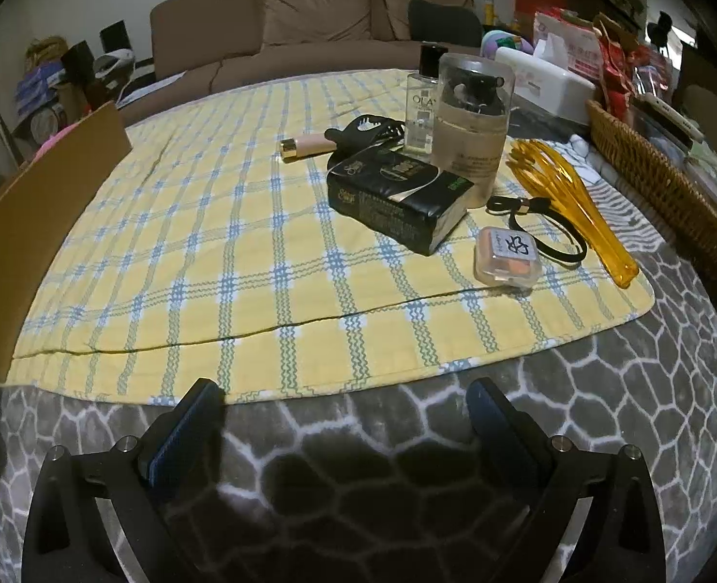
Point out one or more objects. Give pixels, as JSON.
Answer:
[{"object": "wicker basket", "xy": [660, 176]}, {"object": "brown sofa", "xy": [330, 25]}]

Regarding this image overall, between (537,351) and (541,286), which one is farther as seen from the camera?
(541,286)

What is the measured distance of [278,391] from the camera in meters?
0.111

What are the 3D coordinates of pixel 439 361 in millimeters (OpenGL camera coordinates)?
(33, -29, -118)

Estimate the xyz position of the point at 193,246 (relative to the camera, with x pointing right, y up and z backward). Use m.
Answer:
(-0.103, 0.028, -0.166)

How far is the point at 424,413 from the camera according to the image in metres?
0.106

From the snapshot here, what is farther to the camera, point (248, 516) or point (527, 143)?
point (527, 143)

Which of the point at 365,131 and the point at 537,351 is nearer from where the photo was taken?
the point at 537,351

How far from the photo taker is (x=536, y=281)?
0.131 metres

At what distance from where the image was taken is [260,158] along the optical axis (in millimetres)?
233

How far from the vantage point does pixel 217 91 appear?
760 millimetres

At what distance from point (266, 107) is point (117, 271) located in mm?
297

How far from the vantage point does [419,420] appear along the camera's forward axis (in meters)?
0.104

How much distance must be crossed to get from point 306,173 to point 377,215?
0.282 feet

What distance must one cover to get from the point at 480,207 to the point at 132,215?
0.897 feet

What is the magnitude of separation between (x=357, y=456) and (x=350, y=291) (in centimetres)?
7.4

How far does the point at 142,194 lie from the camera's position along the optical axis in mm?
216

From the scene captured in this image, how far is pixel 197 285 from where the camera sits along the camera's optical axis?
0.146 meters
